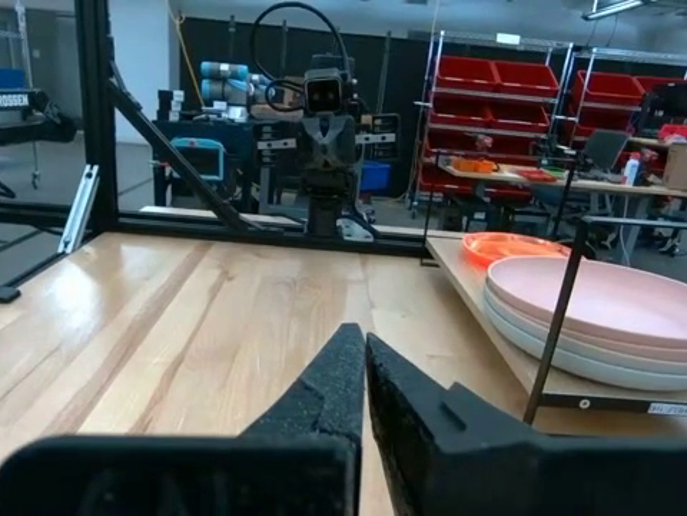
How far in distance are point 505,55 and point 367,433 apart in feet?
13.930

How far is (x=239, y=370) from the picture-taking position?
1.334 feet

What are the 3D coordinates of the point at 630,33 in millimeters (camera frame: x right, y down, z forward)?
(2433, -1907, 4120)

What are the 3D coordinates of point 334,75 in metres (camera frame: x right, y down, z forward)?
(-0.012, -0.220, 0.561)

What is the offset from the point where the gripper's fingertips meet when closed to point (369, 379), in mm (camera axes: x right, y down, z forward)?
(2, 4, -20)

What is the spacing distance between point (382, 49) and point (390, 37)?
102 mm

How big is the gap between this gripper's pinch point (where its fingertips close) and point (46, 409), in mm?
326

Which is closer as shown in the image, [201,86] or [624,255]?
[201,86]

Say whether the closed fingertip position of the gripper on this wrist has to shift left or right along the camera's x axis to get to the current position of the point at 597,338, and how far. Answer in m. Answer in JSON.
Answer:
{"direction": "right", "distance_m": 0.177}

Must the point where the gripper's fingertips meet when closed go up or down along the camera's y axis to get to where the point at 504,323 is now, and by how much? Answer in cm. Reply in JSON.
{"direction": "down", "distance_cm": 3.5}

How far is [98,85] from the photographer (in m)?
0.645

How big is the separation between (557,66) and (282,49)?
2253 millimetres

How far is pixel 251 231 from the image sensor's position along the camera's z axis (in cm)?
73.6

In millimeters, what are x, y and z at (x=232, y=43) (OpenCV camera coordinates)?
(-794, -1525, 3260)

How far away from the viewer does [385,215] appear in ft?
12.373

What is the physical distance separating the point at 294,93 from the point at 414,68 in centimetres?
360.1

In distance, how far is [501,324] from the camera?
1.318ft

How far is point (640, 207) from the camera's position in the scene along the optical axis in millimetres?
3434

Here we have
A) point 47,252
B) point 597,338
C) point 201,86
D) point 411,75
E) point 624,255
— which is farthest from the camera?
point 411,75

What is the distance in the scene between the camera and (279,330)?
0.483 m

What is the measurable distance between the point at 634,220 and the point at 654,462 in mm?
331

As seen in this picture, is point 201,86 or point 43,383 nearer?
point 43,383

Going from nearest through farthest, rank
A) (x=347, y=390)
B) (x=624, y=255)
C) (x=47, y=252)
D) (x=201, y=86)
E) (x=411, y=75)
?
(x=347, y=390) → (x=47, y=252) → (x=201, y=86) → (x=624, y=255) → (x=411, y=75)

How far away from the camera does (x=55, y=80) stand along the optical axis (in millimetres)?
3396

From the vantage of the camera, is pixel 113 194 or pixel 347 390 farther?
pixel 113 194

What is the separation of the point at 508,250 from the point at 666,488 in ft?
2.124

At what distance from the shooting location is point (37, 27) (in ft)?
10.882
